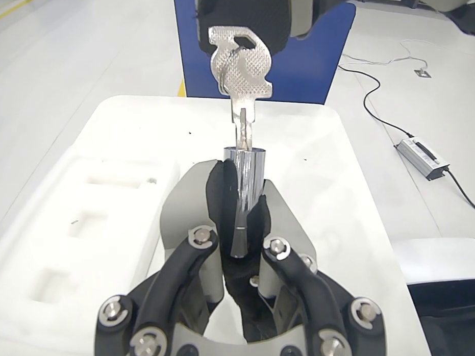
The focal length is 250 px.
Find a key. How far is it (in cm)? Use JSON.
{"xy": [241, 69], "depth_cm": 10.3}
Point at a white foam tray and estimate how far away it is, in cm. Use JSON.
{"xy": [86, 234], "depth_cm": 34.5}
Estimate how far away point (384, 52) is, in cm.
236.0
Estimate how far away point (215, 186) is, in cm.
10.9
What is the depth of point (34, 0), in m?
2.941
